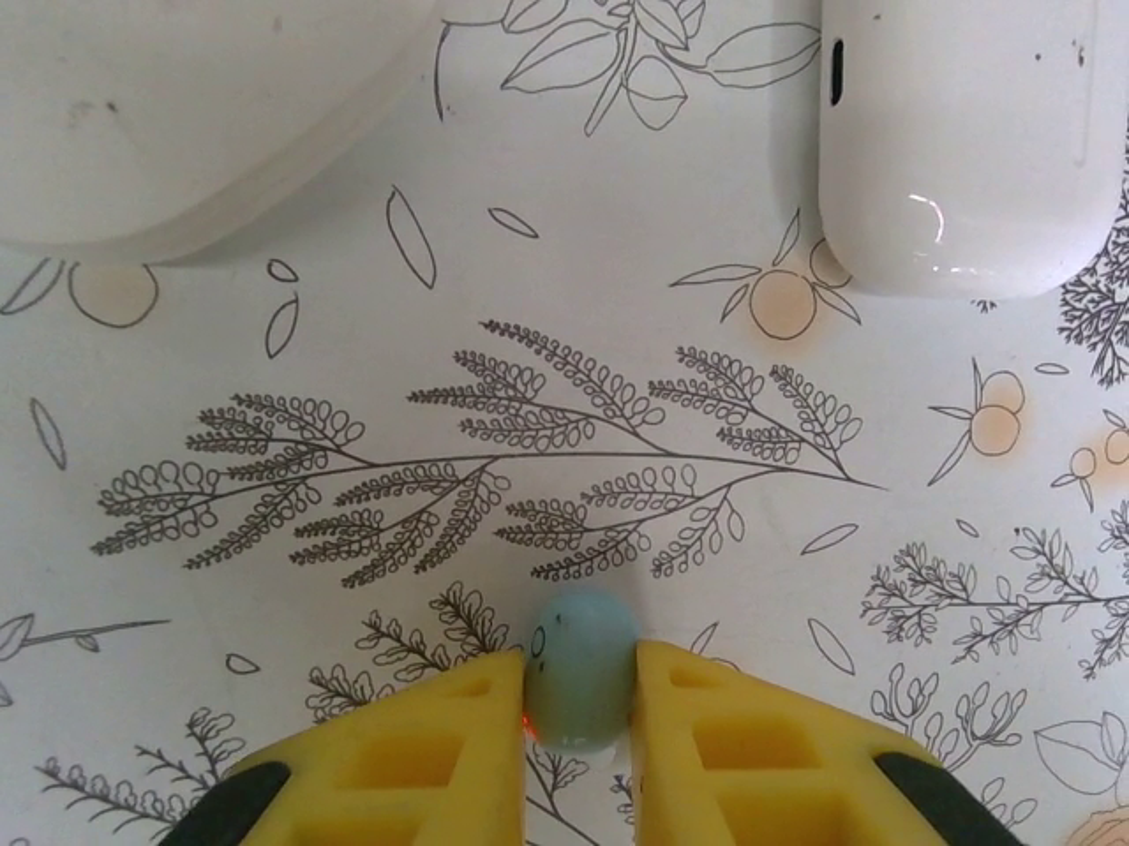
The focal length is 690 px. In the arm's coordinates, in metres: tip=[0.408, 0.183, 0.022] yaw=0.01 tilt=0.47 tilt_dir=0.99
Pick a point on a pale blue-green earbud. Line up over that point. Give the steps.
Pale blue-green earbud: pixel (583, 688)
Where the gripper would land: (578, 684)
Error right in the image ≈ -0.001 m
Error up in the image ≈ 0.001 m
Image right, in the arm's axes = (cos(yaw), sin(yaw)) = (cos(0.01), sin(0.01)) = (1.000, 0.010)
Image up, in the arm's axes = (-sin(yaw), cos(yaw)) = (-0.010, 1.000)
Move = error right × image right + error up × image up = -0.001 × (1.000, 0.010) + 0.001 × (-0.010, 1.000) = (-0.001, 0.001) m
Target = tip + move = (0.408, 0.183) + (-0.001, 0.001) = (0.407, 0.184) m
Distance to move = √((-0.001)² + 0.001²) = 0.001 m
Lined up before the move (within 0.02 m)? 0.001 < 0.02, so yes
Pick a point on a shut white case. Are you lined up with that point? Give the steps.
Shut white case: pixel (971, 141)
Where the gripper would land: (578, 684)
Error right in the image ≈ 0.051 m
Error up in the image ≈ 0.071 m
Image right, in the arm's axes = (cos(yaw), sin(yaw)) = (cos(0.01), sin(0.01)) = (1.000, 0.010)
Image up, in the arm's axes = (-sin(yaw), cos(yaw)) = (-0.010, 1.000)
Move = error right × image right + error up × image up = 0.051 × (1.000, 0.010) + 0.071 × (-0.010, 1.000) = (0.050, 0.072) m
Target = tip + move = (0.408, 0.183) + (0.050, 0.072) = (0.458, 0.255) m
Distance to move = √(0.050² + 0.072²) = 0.088 m
Lined up (within 0.02 m)? 0.088 ≥ 0.02, so no
